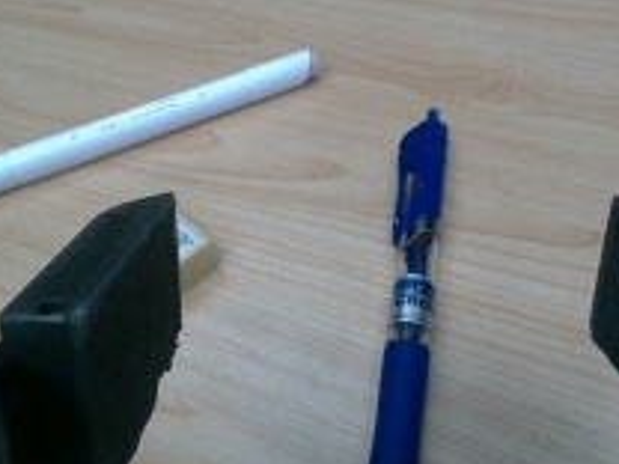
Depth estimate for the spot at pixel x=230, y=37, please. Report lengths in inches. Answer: 11.1
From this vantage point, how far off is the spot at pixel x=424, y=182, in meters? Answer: 0.200
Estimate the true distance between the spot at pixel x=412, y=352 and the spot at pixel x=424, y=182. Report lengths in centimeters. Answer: 6.0
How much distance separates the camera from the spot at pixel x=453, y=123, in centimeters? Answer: 23.0
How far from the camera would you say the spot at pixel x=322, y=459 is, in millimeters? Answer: 157
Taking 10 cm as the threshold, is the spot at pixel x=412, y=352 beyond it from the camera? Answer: Yes.
